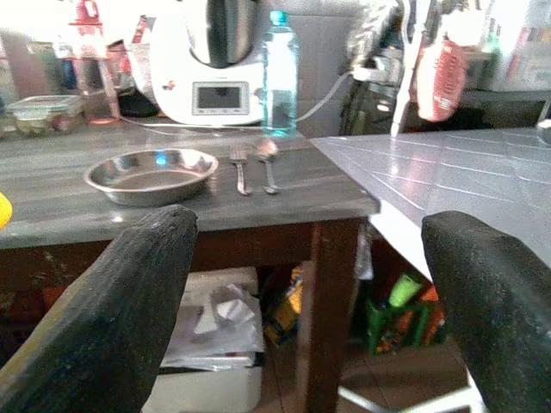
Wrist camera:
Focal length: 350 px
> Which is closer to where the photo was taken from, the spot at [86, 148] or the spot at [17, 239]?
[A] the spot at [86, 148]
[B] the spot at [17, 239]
B
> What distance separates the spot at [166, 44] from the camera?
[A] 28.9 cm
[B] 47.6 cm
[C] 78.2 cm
C
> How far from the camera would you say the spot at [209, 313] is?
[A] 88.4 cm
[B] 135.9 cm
A
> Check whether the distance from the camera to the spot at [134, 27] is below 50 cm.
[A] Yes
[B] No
B
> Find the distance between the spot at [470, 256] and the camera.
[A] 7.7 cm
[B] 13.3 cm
A
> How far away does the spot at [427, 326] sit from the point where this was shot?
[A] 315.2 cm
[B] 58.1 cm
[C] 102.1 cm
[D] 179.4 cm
C
